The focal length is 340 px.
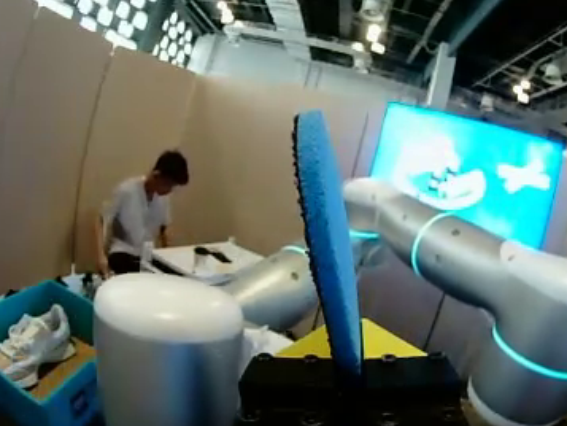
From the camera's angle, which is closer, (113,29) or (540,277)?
(540,277)

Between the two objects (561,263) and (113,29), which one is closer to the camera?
(561,263)

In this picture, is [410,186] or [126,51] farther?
[126,51]

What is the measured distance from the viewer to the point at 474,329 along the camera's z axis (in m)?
1.945

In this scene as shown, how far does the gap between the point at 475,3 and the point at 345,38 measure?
3097 millimetres

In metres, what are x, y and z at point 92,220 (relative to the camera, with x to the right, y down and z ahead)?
(-1.464, 0.074, 2.264)

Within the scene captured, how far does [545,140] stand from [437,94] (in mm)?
4293

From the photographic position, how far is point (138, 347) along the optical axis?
0.481ft

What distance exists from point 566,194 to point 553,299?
2229mm

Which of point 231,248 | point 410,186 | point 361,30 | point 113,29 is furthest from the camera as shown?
point 361,30

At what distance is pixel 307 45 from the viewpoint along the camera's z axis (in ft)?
21.487

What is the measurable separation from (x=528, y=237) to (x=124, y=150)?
2734 mm

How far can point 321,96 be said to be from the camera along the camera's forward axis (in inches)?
87.78

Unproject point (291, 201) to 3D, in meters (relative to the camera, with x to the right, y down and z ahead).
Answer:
(0.055, -0.083, 2.355)

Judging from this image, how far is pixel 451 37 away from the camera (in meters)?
4.637

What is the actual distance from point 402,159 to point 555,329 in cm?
163.3

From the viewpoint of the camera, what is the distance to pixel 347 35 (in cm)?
611.3

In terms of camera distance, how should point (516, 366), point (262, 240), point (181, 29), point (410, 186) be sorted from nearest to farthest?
point (516, 366) → point (410, 186) → point (262, 240) → point (181, 29)

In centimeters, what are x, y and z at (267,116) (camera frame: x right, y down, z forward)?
(-13.0, -69.1, 237.9)

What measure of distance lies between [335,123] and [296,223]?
74.4 cm

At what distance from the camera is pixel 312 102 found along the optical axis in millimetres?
2255

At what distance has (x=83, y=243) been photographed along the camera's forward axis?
2.232 metres

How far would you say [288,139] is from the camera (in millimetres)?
2331
